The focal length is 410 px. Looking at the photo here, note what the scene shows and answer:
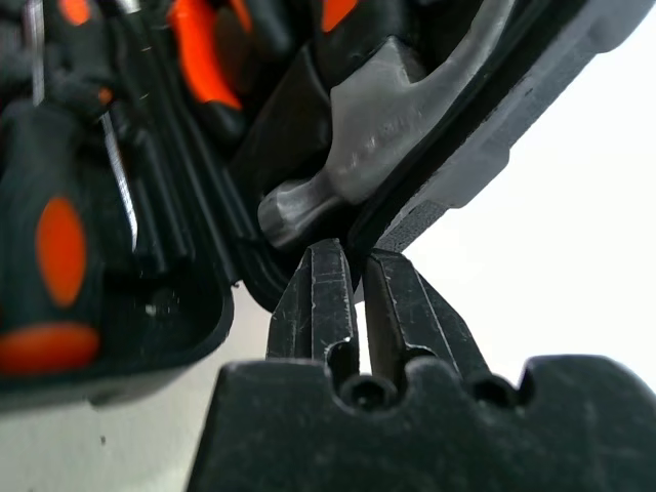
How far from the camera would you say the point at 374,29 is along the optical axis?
11.0 centimetres

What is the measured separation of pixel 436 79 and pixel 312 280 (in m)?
0.055

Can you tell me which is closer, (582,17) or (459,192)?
(582,17)

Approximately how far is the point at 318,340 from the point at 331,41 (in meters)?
0.095

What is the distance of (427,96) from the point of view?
0.095 m

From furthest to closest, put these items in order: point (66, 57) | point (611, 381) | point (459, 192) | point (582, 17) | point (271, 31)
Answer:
point (66, 57)
point (271, 31)
point (459, 192)
point (582, 17)
point (611, 381)

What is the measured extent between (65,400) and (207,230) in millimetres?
73

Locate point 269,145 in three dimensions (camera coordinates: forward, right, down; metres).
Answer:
(0.152, -0.020, -0.037)

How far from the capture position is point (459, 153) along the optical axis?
0.302 feet

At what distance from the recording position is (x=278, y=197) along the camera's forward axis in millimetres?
140

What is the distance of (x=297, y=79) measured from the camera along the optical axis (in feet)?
0.450

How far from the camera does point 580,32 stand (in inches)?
3.45

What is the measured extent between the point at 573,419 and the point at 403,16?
0.101m

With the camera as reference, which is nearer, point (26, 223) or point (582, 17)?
point (582, 17)

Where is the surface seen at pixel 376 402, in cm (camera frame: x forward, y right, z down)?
(6.4, 0.8, 2.5)

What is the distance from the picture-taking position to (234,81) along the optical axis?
172 millimetres

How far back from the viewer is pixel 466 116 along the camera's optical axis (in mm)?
88

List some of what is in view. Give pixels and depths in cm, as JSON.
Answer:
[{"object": "hammer", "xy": [378, 133], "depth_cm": 10.7}]
